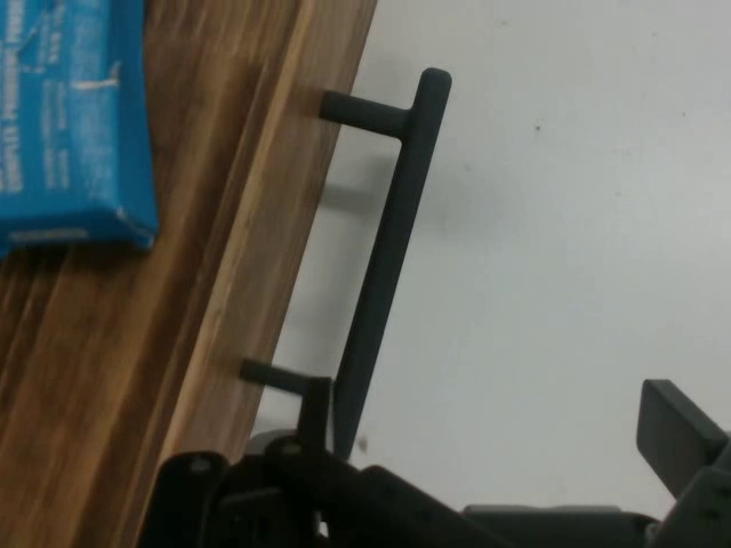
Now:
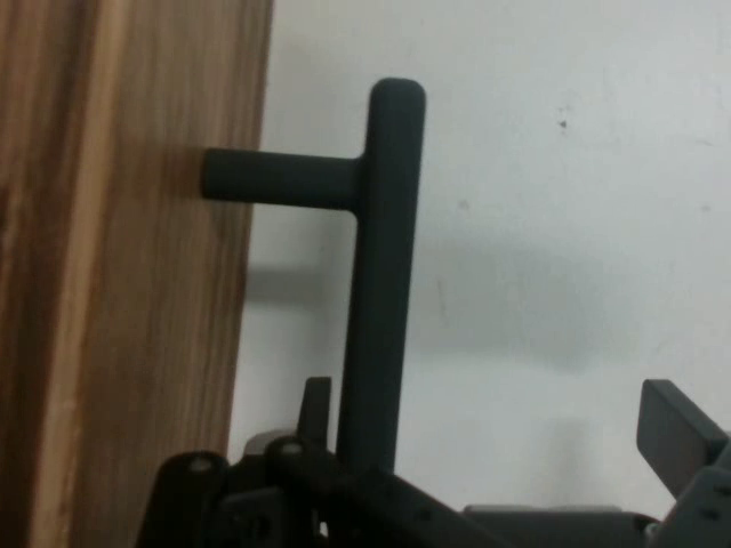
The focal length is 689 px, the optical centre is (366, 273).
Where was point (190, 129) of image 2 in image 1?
[322, 76]
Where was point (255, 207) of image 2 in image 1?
[335, 147]
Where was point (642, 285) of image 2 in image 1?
[570, 235]
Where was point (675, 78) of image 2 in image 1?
[614, 111]
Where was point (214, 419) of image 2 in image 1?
[291, 261]
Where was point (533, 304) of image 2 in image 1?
[500, 235]
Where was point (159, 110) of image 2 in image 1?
[314, 58]
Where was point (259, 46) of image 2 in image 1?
[359, 47]
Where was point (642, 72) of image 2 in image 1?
[594, 104]
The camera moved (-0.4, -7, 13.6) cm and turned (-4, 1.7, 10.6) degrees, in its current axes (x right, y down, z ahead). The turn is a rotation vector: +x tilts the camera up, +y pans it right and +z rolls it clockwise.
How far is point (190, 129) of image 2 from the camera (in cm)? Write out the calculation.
Match in image 1: (322, 76)
Lens distortion: small
Without the rotation = (322, 76) rotated by (4, -1.7, -10.6) degrees = (259, 36)
Disparity in y = 36 - 129 = -93 px
Pixels from centre = 36 - 273 = -237 px
Depth = (focal length * move down - pixels from centre * move ahead) / disparity = (689 * (-7) - (-237) * 13.6) / (-93) = (-4823 - (-3223.2)) / (-93) = -1599.8 / (-93) = 17.2 cm
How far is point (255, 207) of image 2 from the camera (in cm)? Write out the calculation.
Match in image 1: (335, 147)
Lens distortion: small
Without the rotation = (335, 147) rotated by (4, -1.7, -10.6) degrees = (286, 106)
Disparity in y = 106 - 207 = -101 px
Pixels from centre = 106 - 273 = -167 px
Depth = (focal length * move down - pixels from centre * move ahead) / disparity = (689 * (-7) - (-167) * 13.6) / (-101) = (-4823 - (-2271.2)) / (-101) = -2551.8 / (-101) = 25.3 cm
